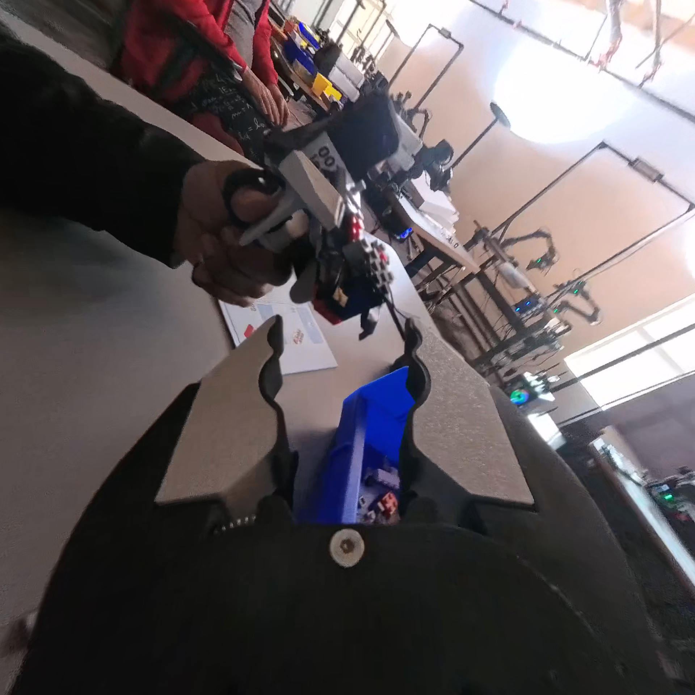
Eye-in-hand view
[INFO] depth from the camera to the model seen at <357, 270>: 0.4 feet
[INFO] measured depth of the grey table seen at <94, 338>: 0.7 feet
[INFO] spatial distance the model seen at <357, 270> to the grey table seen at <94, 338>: 0.7 feet
